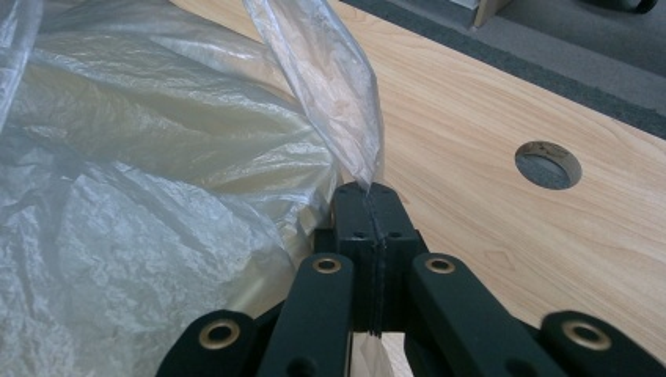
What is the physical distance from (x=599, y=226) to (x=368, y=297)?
242mm

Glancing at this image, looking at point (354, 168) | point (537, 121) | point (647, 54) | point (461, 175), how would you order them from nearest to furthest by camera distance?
1. point (354, 168)
2. point (461, 175)
3. point (537, 121)
4. point (647, 54)

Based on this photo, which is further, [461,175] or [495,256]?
[461,175]

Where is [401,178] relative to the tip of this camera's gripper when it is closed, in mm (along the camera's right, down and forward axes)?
(47, -15, 161)

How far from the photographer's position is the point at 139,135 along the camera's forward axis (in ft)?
0.632

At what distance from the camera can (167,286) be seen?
0.154 m

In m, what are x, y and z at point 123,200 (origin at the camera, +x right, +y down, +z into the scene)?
(-0.110, 0.006, 0.178)

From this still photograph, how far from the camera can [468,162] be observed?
0.914 ft

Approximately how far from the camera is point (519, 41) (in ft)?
4.331

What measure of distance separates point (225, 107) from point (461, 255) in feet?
0.587

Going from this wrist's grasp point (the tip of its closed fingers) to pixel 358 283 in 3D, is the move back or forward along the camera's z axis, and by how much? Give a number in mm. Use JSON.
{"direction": "back", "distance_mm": 33}

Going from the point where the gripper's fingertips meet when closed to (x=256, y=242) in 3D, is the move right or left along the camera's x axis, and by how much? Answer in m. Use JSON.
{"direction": "left", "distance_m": 0.041}

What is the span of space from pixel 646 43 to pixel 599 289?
5.149 feet

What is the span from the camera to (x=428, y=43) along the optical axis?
14.68 inches

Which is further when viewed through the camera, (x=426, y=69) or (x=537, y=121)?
(x=426, y=69)

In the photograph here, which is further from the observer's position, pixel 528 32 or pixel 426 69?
pixel 528 32

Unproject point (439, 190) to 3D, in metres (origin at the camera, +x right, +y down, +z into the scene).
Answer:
(0.083, 0.002, 0.265)

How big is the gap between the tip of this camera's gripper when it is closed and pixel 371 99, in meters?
0.052

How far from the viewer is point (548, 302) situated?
0.214m

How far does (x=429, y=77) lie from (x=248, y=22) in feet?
0.755

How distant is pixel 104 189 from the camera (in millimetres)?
182

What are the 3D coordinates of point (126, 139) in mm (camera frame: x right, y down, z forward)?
(-117, -28, 193)

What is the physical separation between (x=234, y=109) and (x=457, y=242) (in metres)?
0.172

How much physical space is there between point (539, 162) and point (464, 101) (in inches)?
3.40

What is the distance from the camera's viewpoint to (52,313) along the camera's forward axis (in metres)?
0.149

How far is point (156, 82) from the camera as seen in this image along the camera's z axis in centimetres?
19.9

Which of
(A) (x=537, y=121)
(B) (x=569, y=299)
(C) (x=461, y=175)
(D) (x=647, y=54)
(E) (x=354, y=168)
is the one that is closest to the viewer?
(E) (x=354, y=168)
